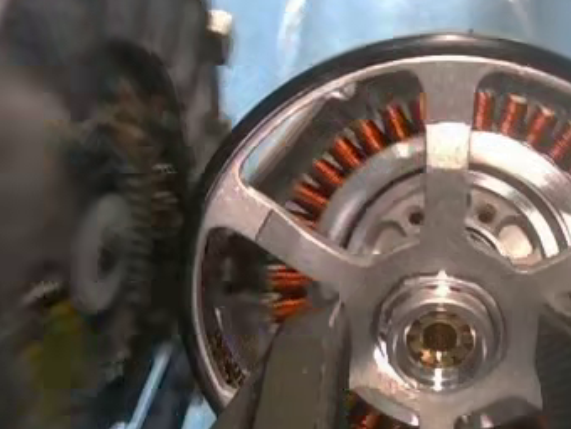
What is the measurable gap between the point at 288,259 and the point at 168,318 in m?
0.020

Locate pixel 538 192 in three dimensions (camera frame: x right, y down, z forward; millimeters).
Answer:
(41, -4, 102)

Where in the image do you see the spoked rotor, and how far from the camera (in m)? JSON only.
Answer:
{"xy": [454, 263], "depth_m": 0.094}

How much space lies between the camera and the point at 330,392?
0.226 feet

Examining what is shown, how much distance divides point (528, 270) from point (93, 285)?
6.0 centimetres

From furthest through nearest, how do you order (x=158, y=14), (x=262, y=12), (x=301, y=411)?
(x=262, y=12), (x=158, y=14), (x=301, y=411)

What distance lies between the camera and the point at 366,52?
0.328ft

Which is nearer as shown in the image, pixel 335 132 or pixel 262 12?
pixel 335 132

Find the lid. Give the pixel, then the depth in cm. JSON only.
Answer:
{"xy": [32, 307], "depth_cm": 7.7}

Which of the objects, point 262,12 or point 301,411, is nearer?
point 301,411

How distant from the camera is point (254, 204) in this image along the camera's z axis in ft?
0.324

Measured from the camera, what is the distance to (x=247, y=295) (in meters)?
0.108

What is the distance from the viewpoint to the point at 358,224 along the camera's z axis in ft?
0.359

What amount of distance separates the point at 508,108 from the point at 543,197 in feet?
0.050

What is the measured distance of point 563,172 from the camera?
0.101 metres

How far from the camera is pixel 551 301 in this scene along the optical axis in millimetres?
86

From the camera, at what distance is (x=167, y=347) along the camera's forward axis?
0.339ft

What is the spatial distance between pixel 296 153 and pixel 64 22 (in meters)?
0.042

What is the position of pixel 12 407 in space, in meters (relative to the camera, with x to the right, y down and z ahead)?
(-0.029, 0.021, 0.073)
